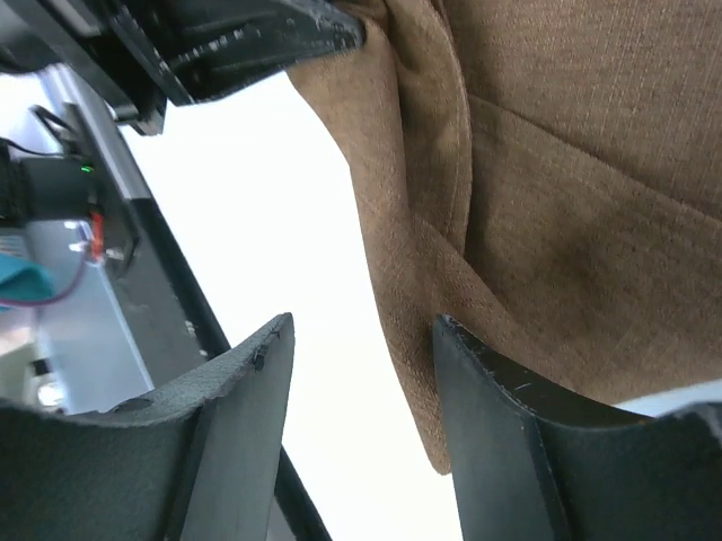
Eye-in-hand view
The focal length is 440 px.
Query: Work out how far the napkin near 564,169 is from the camera's viewpoint.
Result: ~15.9 centimetres
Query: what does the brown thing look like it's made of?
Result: It looks like it's made of woven fabric.
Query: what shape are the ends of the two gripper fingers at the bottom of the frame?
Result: Tapered, narrowing toward the tips
Query: Give the depth of the point at 502,82 relative to the camera.
Result: ~17.0 centimetres
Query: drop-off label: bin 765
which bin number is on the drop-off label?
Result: The drop-off label says bin 765.
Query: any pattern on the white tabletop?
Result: No, plain white
